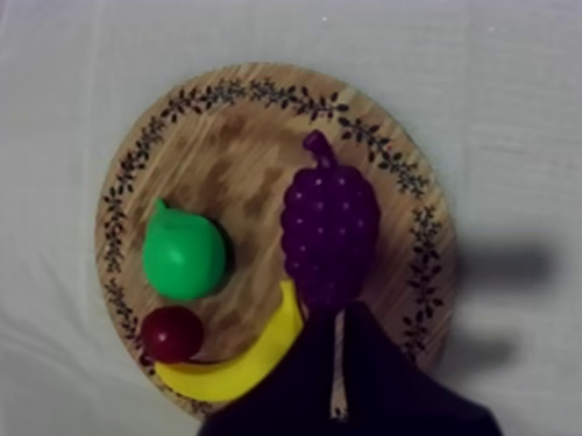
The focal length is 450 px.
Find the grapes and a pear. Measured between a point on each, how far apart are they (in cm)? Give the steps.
Grapes: pixel (329, 233), depth ≈ 29.5 cm
Pear: pixel (183, 250), depth ≈ 31.9 cm
Gap across the image ≈ 10.8 cm
Depth gap = 31.9 - 29.5 = 2.4 cm
Straight-line distance = √(gap across the image² + depth gap²) = √(10.8² + 2.4²) = 11.1 cm
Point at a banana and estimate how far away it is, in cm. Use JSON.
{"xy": [243, 366], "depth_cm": 34.0}
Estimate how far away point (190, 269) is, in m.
0.32
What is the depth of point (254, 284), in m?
0.37
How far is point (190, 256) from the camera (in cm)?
32.0
